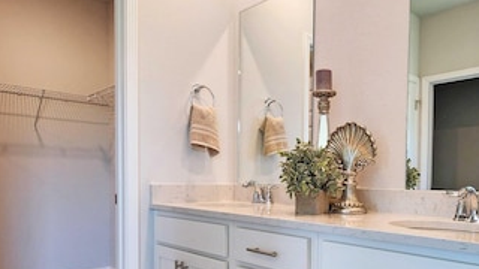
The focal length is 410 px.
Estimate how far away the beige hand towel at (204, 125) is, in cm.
233.6
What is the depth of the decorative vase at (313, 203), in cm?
168.5
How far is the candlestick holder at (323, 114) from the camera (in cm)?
197.9
